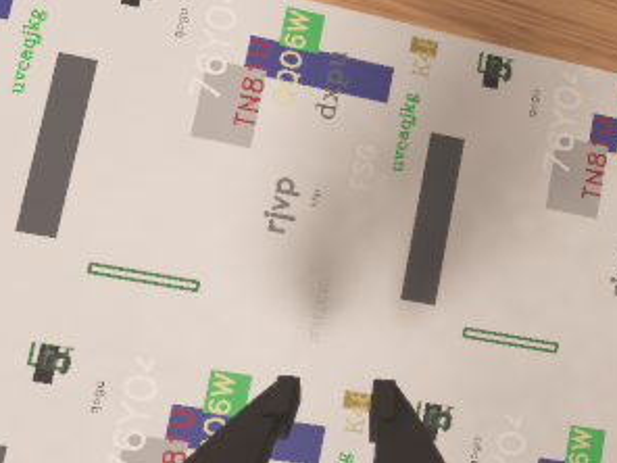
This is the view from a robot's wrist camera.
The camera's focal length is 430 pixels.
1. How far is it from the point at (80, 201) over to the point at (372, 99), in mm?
Roughly 103 mm.
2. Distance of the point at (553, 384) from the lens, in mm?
The camera is 140 mm from the point at (553, 384).
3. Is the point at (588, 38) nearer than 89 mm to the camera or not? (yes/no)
no
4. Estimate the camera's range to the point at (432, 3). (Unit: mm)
That's 151 mm.
